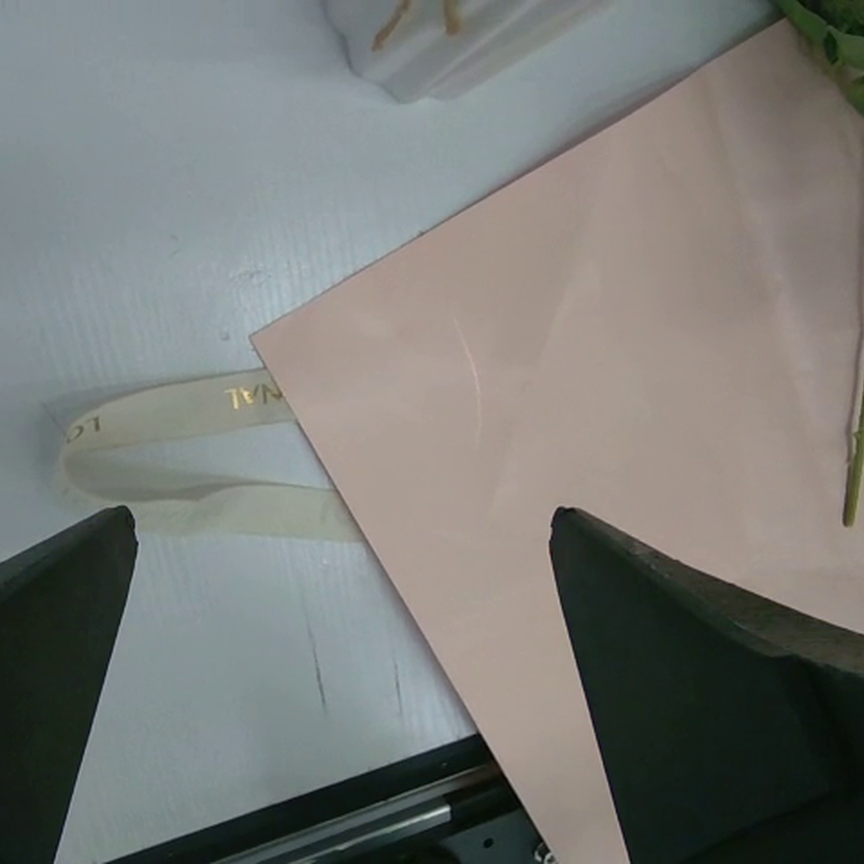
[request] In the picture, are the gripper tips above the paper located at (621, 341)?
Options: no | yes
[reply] no
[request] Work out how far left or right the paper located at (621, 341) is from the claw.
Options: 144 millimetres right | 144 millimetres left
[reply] 144 millimetres right
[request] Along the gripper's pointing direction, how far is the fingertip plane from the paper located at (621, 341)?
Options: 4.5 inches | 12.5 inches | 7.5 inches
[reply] 7.5 inches
